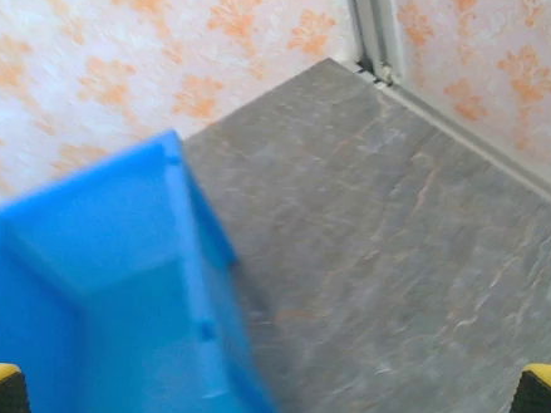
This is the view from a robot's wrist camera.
### The bin at (99, 320) — depth?
Options: 128 millimeters | 392 millimeters | 686 millimeters | 224 millimeters
392 millimeters

### The surface at (212, 67) from the bin at (99, 320), distance?
Options: 164 millimeters | 98 millimeters | 275 millimeters
275 millimeters

### depth of the surface at (353, 97)
Options: 1208 millimeters | 776 millimeters | 1879 millimeters | 499 millimeters
499 millimeters

### Compute the norm of the vector from the surface at (353, 97) to the surface at (401, 26).
Options: 28 millimeters | 100 millimeters | 190 millimeters | 53 millimeters
100 millimeters

